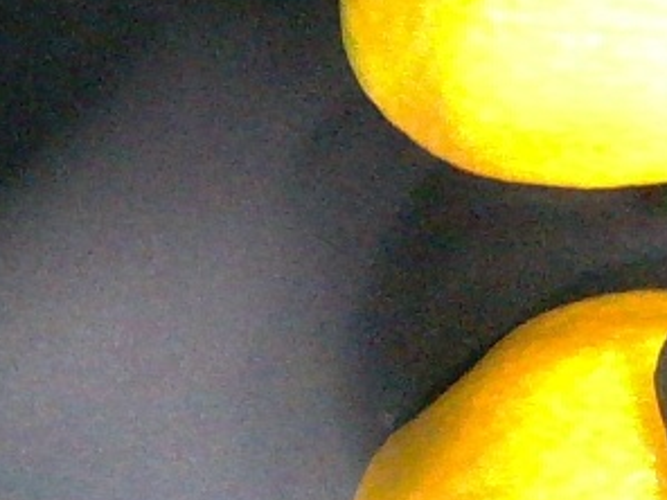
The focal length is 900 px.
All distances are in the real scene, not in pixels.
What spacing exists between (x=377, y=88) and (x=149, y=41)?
57 mm

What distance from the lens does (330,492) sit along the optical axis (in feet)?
0.55

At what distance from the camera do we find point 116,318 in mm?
167

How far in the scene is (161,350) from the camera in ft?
0.55

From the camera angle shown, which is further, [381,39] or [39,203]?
[39,203]

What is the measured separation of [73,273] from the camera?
16.7 centimetres

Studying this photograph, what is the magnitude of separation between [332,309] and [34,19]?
77 mm

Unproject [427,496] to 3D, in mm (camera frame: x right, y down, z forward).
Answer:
(12, 32, 122)

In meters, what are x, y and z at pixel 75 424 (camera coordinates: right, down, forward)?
(-0.050, 0.034, 0.172)

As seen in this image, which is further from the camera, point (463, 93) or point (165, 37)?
point (165, 37)

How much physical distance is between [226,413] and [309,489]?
0.066 ft

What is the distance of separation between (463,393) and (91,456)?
0.08 metres

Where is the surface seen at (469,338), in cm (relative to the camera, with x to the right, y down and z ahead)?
(2.3, 1.5, 15.9)

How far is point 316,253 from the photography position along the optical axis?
0.16m

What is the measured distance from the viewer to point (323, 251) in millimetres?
160

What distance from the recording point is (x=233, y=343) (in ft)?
0.54

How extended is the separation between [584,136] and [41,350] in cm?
11.1

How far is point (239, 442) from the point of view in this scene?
16.8 centimetres

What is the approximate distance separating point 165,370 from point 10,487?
4.2 centimetres

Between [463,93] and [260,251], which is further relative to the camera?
[260,251]

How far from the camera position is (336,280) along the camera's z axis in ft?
0.53
